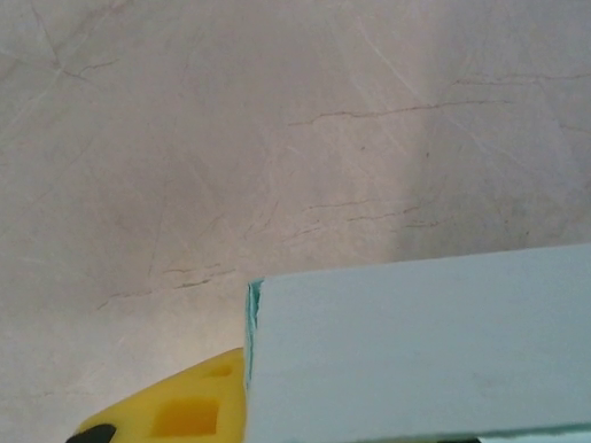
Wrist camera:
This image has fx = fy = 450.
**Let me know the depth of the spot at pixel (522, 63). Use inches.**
Its depth is about 5.8 inches.

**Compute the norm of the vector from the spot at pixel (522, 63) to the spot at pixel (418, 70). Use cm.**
~3.7 centimetres

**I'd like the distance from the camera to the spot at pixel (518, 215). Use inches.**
I'd estimate 6.0 inches.

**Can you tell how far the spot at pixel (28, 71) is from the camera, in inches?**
Estimated at 4.5 inches.

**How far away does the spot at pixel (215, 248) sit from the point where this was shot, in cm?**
The camera is 13.0 centimetres from the spot at pixel (215, 248).

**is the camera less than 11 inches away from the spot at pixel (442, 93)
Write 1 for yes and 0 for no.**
1

